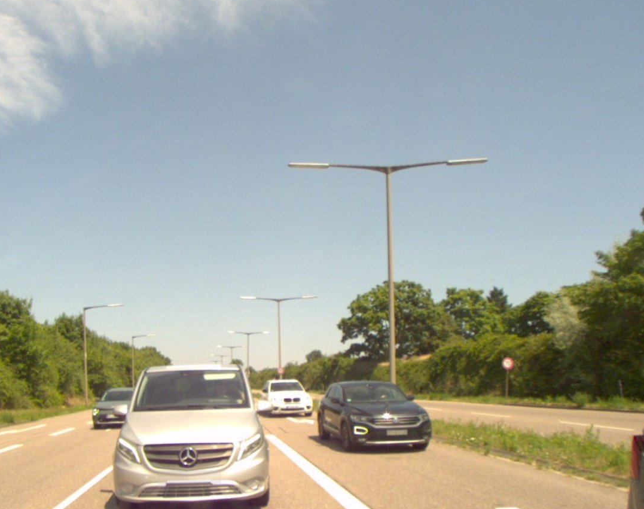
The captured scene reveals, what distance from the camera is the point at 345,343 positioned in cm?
6930

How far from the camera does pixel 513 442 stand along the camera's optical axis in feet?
38.9

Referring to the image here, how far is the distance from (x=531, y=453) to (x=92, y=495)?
797 cm

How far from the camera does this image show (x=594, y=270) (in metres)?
32.3

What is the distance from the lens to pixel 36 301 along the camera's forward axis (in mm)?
40795

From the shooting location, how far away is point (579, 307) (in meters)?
32.8

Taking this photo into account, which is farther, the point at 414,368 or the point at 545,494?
the point at 414,368

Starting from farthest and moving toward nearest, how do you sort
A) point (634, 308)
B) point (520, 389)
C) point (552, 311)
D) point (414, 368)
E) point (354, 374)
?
point (354, 374) > point (414, 368) > point (520, 389) > point (552, 311) > point (634, 308)

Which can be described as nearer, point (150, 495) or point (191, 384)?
point (150, 495)

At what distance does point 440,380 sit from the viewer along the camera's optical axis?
155ft

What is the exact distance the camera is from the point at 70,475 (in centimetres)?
913

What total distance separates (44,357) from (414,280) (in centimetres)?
4525

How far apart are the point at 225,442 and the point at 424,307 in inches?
2503

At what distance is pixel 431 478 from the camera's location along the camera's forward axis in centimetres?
884

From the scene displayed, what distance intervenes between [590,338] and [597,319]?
3.81 m

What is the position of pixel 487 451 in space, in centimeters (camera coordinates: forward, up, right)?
(1140, -407, 336)

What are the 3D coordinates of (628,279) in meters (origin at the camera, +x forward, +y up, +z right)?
(26.84, -1.46, 12.84)

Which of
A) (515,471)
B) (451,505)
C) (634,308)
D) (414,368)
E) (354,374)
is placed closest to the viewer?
(451,505)

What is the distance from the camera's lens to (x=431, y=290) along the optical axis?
67649 mm

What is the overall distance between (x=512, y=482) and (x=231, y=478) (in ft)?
16.9

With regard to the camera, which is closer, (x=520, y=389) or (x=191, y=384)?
(x=191, y=384)

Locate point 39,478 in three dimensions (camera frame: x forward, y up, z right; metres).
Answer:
(8.85, -4.04, -5.30)

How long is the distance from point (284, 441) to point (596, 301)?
19188 mm
